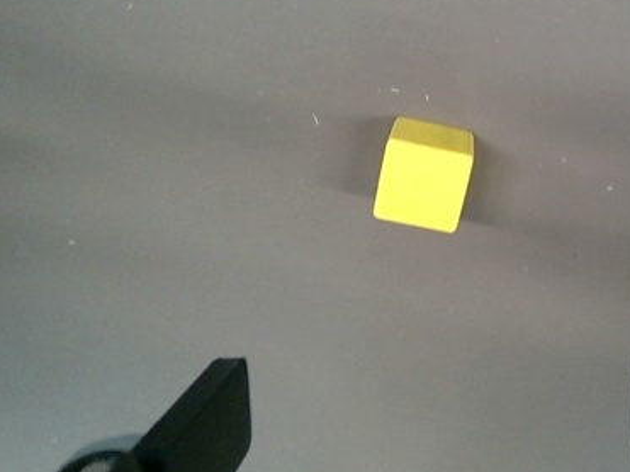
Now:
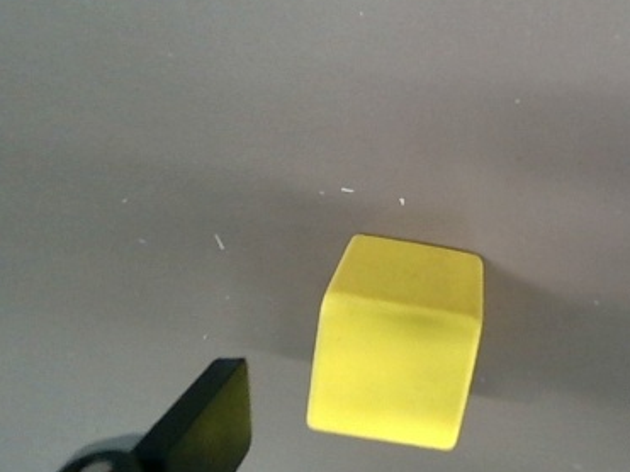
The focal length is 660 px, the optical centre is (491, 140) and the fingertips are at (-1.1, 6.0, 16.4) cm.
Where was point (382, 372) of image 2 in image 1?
[416, 184]
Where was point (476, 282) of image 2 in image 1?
[469, 142]
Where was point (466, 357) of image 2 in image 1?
[463, 176]
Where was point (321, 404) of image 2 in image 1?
[381, 203]
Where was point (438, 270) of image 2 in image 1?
[448, 135]
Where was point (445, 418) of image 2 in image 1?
[450, 213]
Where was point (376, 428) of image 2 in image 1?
[410, 218]
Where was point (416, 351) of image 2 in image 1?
[435, 173]
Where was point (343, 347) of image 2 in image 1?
[396, 169]
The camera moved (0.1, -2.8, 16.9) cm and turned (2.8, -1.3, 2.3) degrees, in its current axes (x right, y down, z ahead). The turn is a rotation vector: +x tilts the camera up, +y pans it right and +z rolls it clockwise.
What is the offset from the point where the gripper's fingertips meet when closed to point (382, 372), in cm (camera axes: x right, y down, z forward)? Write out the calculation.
Same point in image 1: (416, 184)
Lens distortion: small
Corrected for the turn = (416, 184) rotated by (-2.8, 1.3, -2.3) degrees = (433, 219)
Disparity in y = 219 - 372 = -153 px
Pixels from centre = 219 - 140 = 79 px
Depth = (focal length * move down - pixels from centre * move ahead) / disparity = (660 * (-2.8) - 79 * 16.9) / (-153) = (-1848 - 1335.1) / (-153) = -3183.1 / (-153) = 20.8 cm
Right of the camera = (x - centre x) * depth / focal length = (382 - 491) * 20.8 / 660 = -3.4 cm
Down from the camera = (y - centre y) * depth / focal length = (372 - 140) * 20.8 / 660 = 7.3 cm
From the fingertips = (right, down, depth) - fingertips = (-3.4, 7.3, 20.8) - (-1.1, 6.0, 16.4) = (-2.3, 1.3, 4.4) cm
If I closed now, would that point be between the fingertips? no
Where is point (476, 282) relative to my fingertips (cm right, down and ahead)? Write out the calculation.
Same point in image 1: (469, 142)
Lens distortion: small
Corrected for the turn = (469, 142) rotated by (-2.8, 1.3, -2.3) degrees = (485, 175)
Disparity in y = 175 - 282 = -107 px
Pixels from centre = 175 - 140 = 35 px
Depth = (focal length * move down - pixels from centre * move ahead) / disparity = (660 * (-2.8) - 35 * 16.9) / (-107) = (-1848 - 591.5) / (-107) = -2439.5 / (-107) = 22.8 cm
Right of the camera = (x - centre x) * depth / focal length = (476 - 491) * 22.8 / 660 = -0.5 cm
Down from the camera = (y - centre y) * depth / focal length = (282 - 140) * 22.8 / 660 = 4.9 cm
From the fingertips = (right, down, depth) - fingertips = (-0.5, 4.9, 22.8) - (-1.1, 6.0, 16.4) = (0.6, -1.1, 6.4) cm
If I closed now, would that point be between the fingertips? no
